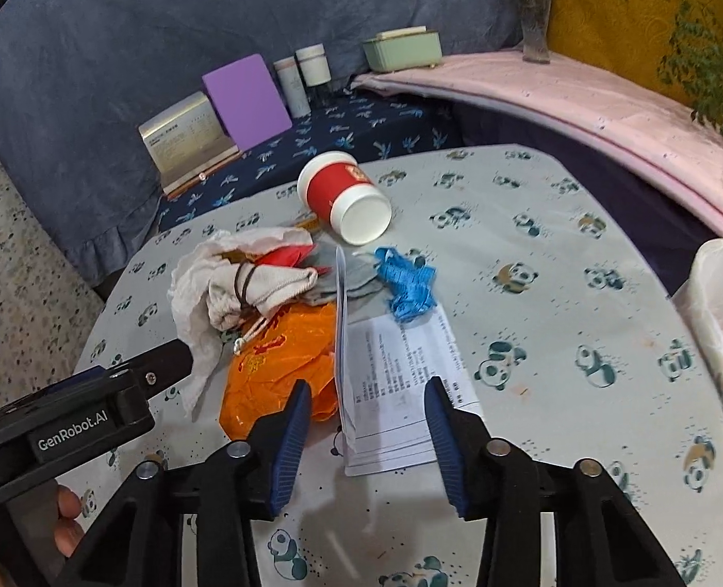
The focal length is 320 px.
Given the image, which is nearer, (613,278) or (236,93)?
(613,278)

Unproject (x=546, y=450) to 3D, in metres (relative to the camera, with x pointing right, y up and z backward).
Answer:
(0.102, -0.085, -0.139)

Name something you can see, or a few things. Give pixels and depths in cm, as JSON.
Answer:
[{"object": "folded paper sheet", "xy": [393, 375], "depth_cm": 19.6}]

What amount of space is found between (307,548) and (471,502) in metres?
0.13

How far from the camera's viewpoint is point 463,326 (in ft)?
0.68

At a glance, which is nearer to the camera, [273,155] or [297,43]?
[273,155]

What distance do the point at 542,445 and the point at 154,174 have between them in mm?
979

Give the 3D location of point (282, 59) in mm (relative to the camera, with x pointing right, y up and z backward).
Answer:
(-226, 670, -710)

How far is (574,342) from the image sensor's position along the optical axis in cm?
17.5

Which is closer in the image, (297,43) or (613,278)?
(613,278)

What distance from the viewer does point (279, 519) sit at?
149 mm

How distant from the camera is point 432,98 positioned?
25.92 inches

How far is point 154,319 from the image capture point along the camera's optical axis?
307 millimetres

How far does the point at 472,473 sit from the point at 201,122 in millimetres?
936

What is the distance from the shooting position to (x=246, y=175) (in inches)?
23.07

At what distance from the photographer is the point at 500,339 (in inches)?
7.60

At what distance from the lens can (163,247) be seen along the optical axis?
434mm

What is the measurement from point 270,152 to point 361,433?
0.66 metres
